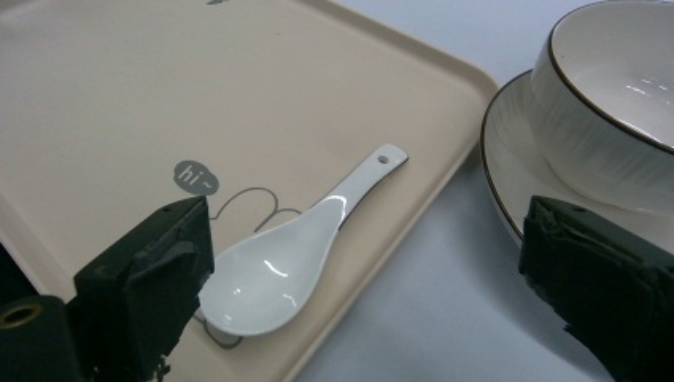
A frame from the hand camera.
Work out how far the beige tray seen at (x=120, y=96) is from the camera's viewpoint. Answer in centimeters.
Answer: Roughly 23.7 centimeters.
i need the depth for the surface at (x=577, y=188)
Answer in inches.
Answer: Roughly 7.1 inches.
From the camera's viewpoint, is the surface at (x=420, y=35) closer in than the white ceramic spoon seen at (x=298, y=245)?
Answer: No.
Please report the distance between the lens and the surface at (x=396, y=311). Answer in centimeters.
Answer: Roughly 16.2 centimeters.
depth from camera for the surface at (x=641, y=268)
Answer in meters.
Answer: Roughly 0.062 meters.
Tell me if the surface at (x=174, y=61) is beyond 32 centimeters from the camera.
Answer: No.
